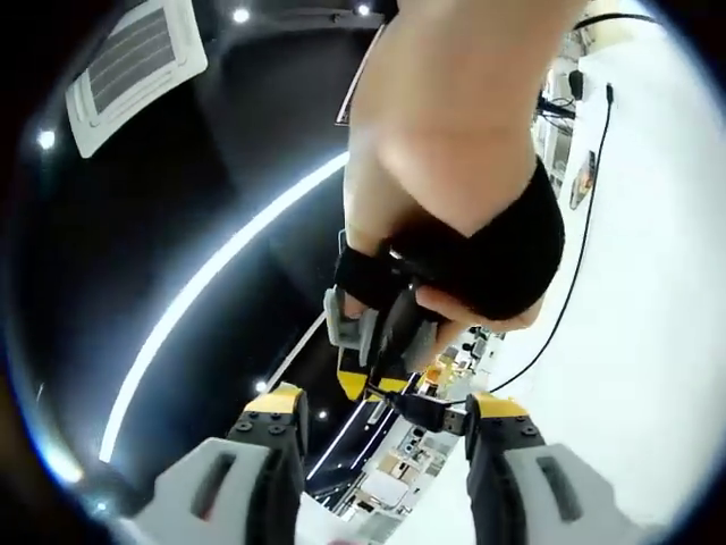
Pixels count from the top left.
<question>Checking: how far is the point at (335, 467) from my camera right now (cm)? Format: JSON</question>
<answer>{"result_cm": 432.2}</answer>
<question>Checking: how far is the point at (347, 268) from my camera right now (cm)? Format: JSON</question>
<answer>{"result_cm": 12.0}</answer>
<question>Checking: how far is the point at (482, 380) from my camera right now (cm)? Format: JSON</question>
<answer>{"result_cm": 209.5}</answer>
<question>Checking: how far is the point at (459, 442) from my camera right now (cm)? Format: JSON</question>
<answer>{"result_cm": 73.4}</answer>
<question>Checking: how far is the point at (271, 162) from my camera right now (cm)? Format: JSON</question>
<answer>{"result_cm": 191.8}</answer>
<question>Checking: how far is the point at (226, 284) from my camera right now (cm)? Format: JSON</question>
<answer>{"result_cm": 193.3}</answer>
